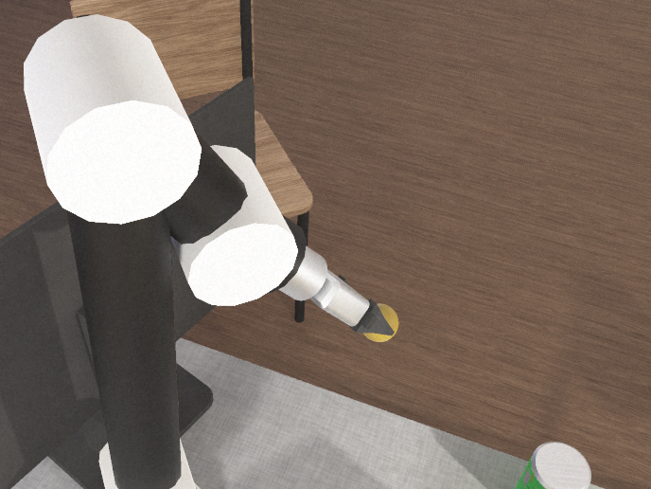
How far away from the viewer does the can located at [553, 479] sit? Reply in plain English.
The can located at [553, 479] sits 0.92 m from the camera.

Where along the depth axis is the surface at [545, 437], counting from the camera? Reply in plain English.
From where the picture was taken, the surface at [545, 437] is about 1.87 m away.

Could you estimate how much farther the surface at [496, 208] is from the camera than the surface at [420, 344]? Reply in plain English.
Along the optical axis, the surface at [496, 208] is offset behind the surface at [420, 344] by 0.40 m.

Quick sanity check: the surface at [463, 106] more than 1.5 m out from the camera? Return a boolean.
True

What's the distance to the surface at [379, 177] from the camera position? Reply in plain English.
The surface at [379, 177] appears at a camera distance of 2.52 m.

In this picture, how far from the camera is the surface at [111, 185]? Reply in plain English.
From the viewpoint of this photo, the surface at [111, 185] is 0.47 m away.

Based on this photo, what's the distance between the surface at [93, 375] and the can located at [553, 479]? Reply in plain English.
Measured point to point, the surface at [93, 375] and the can located at [553, 479] are 0.59 m apart.

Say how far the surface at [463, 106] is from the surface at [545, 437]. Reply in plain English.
Measured point to point, the surface at [463, 106] and the surface at [545, 437] are 1.39 m apart.

